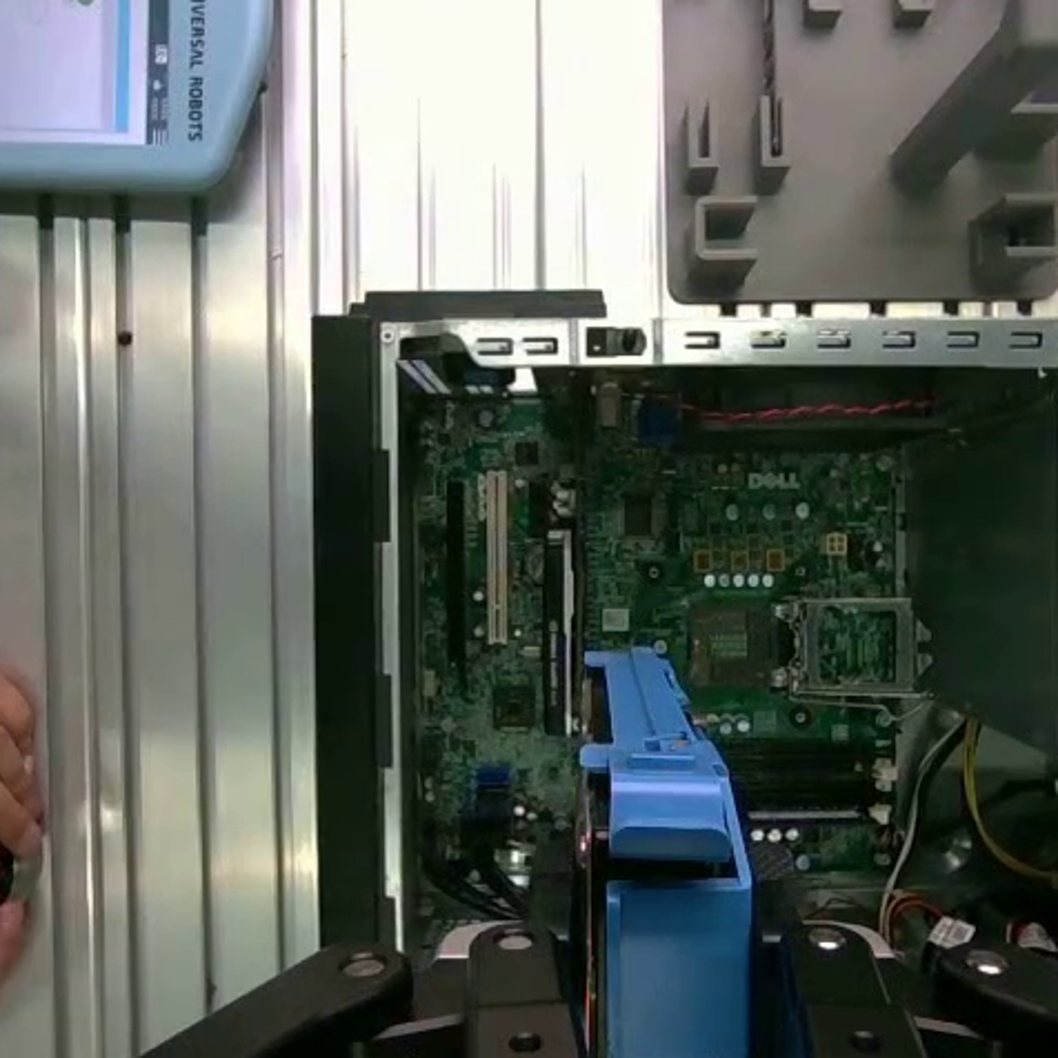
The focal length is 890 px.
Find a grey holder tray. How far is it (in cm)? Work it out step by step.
Position in the image: (876, 172)
Edge pixels: (667, 151), (1056, 151)
Span in pixels = 1056 - 667 = 389 px
True span ≈ 20.7 cm
Depth = focal length × true span / span in pixels = 890 × 20.7 / 389 = 47.4 cm
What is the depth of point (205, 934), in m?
0.467
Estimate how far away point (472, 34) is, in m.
0.464
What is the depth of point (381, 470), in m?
0.295
